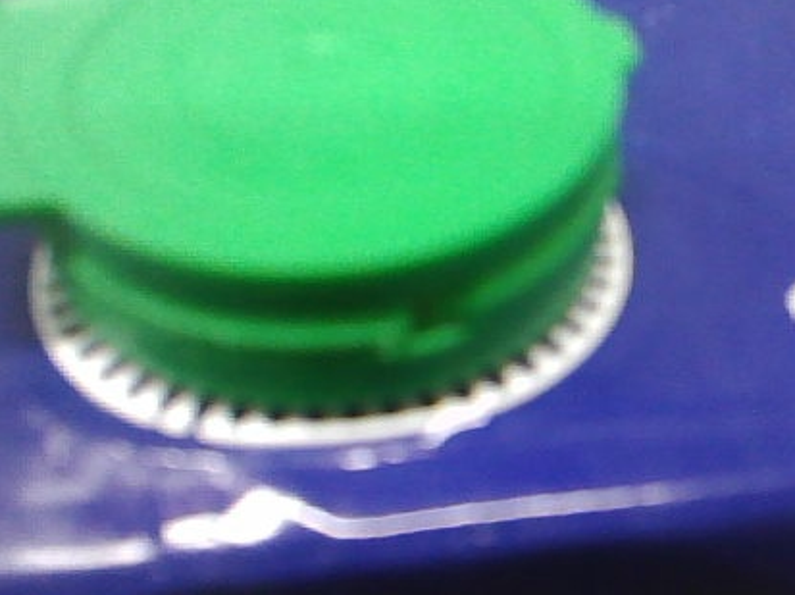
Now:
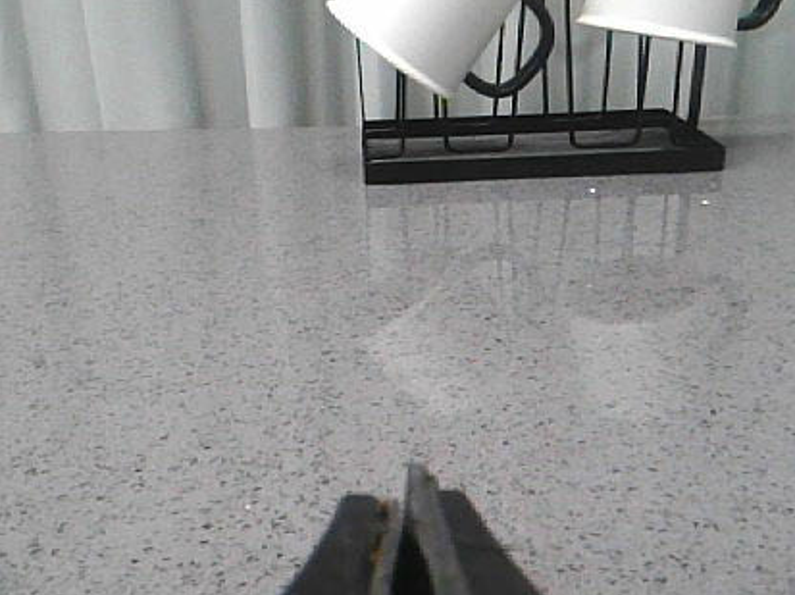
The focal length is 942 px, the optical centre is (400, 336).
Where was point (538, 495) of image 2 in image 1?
out of view
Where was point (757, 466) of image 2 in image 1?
out of view
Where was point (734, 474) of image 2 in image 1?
out of view
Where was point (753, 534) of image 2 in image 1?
out of view
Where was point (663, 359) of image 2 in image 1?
out of view
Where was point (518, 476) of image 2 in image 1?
out of view
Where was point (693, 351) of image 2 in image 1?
out of view
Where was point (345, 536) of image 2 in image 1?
on the gripper
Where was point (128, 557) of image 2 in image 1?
out of view
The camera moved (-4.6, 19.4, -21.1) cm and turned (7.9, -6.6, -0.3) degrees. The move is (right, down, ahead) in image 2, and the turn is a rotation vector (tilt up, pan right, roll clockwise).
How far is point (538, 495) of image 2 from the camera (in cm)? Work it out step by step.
Match in image 1: out of view, so can't triangulate
Depth ~ 27.2 cm
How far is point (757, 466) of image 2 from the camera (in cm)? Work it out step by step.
Match in image 1: out of view, so can't triangulate
Depth ~ 28.2 cm
